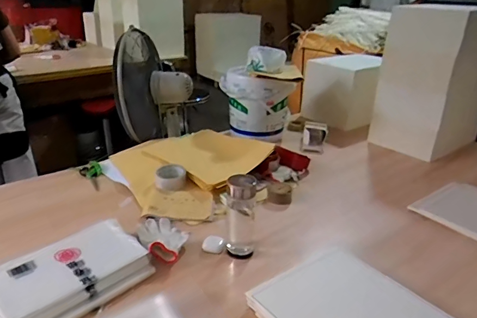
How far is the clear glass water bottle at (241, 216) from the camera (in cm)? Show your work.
Edges: (242, 174), (240, 258)
Real span ~ 19.1 cm
Span in the image = sqrt((242 - 240)**2 + (258 - 174)**2) = 84 px
Focal length ~ 400 px
Distance = focal length * real span / span in the image = 400 * 19.1 / 84 = 91.0 cm
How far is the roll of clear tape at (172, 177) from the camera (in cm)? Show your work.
Edges: (155, 177), (186, 177)
Real span ~ 9.6 cm
Span in the image = 186 - 155 = 31 px
Distance = focal length * real span / span in the image = 400 * 9.6 / 31 = 123.9 cm
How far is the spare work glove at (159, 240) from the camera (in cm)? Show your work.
Edges: (138, 225), (179, 255)
Real span ~ 12.1 cm
Span in the image = sqrt((179 - 138)**2 + (255 - 225)**2) = 51 px
Distance = focal length * real span / span in the image = 400 * 12.1 / 51 = 94.9 cm
